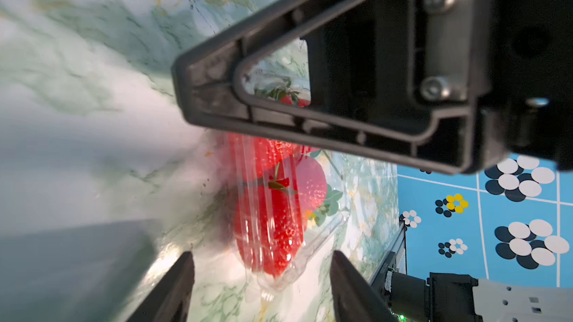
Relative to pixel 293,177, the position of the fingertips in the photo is lower.
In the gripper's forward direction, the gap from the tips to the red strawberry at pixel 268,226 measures 2.5 cm.
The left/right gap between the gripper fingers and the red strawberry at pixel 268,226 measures 0.6 cm right.
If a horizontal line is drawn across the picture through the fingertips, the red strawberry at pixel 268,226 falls above it.
